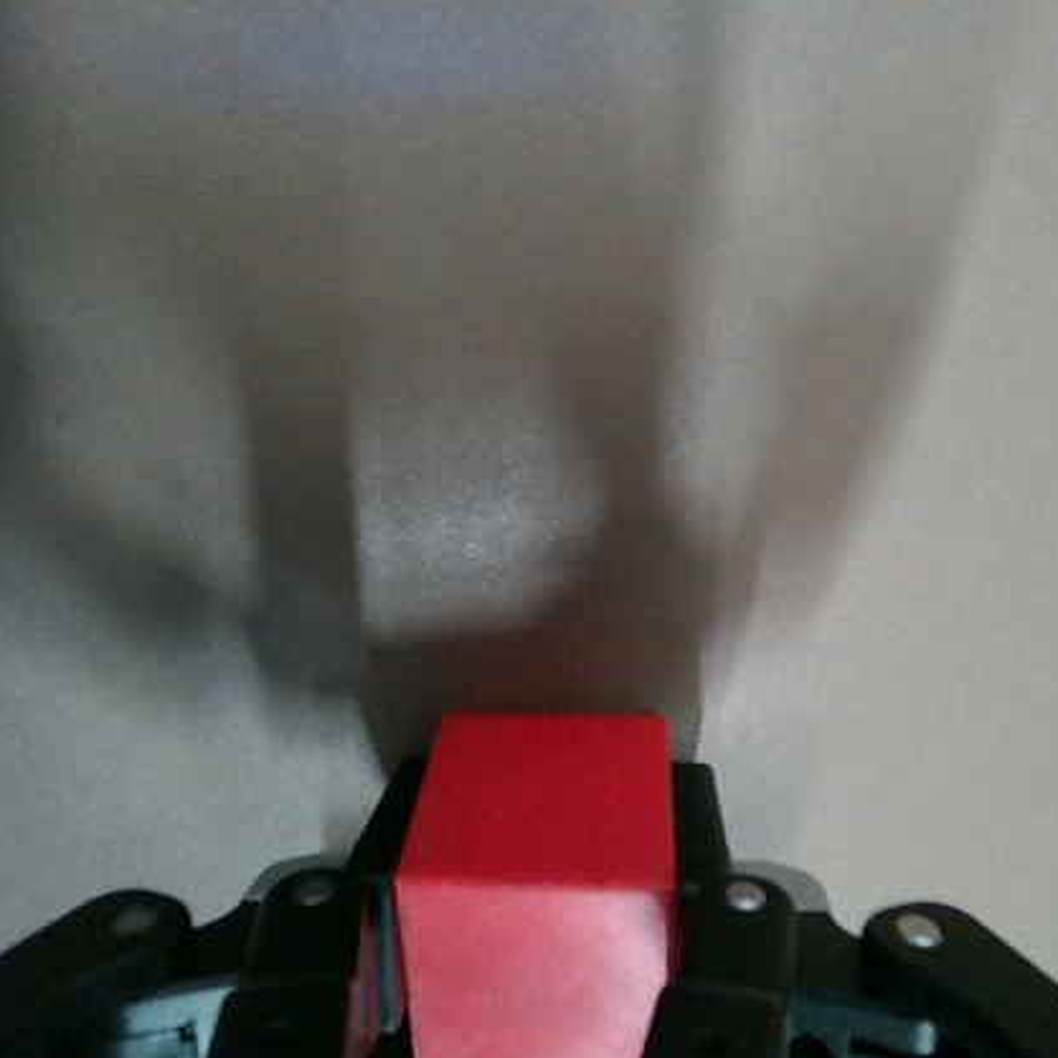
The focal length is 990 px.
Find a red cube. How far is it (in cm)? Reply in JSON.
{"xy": [534, 927], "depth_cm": 11.7}
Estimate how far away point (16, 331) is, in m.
0.12
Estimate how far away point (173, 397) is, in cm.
12.5
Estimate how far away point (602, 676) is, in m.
0.15
